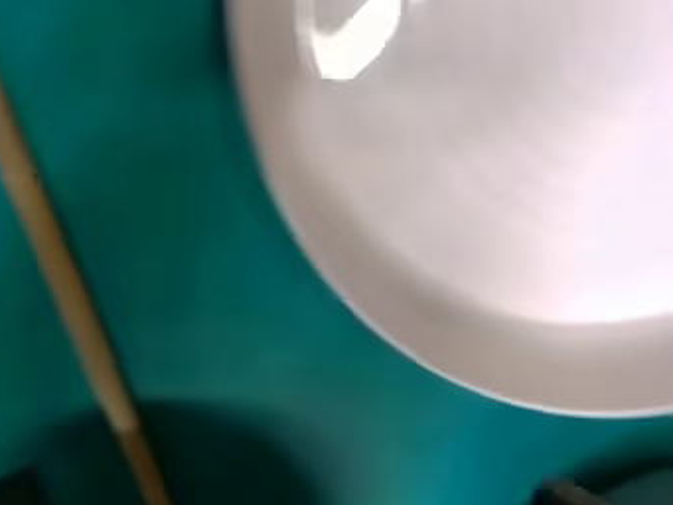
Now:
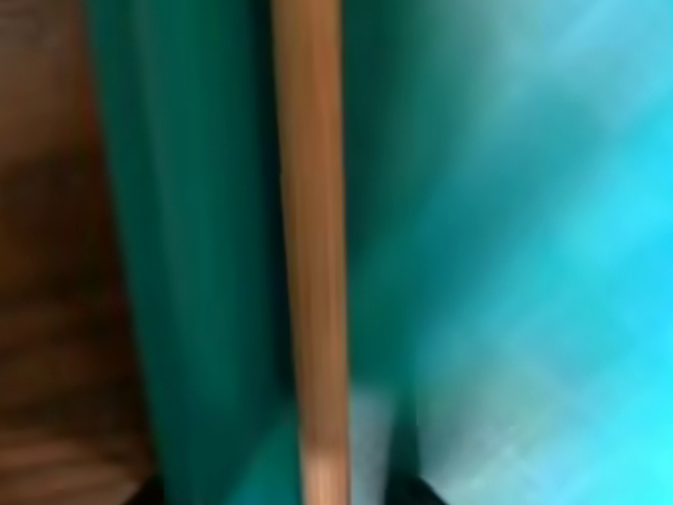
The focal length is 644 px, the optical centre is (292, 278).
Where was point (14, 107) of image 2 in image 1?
out of view
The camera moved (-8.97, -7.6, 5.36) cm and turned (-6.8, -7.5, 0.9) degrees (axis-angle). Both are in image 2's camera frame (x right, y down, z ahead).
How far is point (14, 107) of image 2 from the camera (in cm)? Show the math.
Match in image 1: out of view, so can't triangulate
Depth by eye ≈ 7.6 cm
